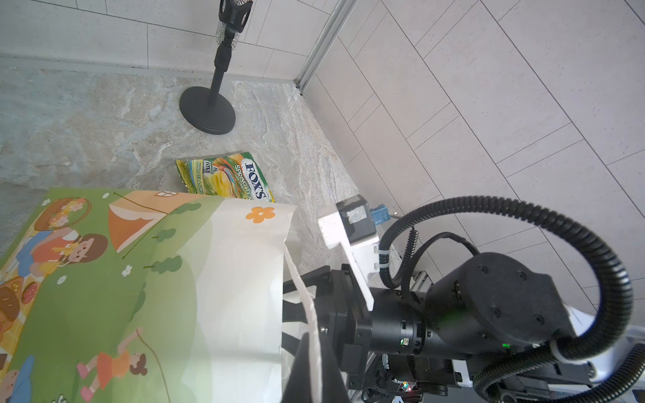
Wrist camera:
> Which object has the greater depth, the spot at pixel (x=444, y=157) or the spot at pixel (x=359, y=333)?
The spot at pixel (x=444, y=157) is further away.
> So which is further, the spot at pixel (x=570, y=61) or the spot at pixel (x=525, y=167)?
That's the spot at pixel (x=525, y=167).
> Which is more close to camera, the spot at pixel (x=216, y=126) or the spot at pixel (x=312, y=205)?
The nearer one is the spot at pixel (x=216, y=126).
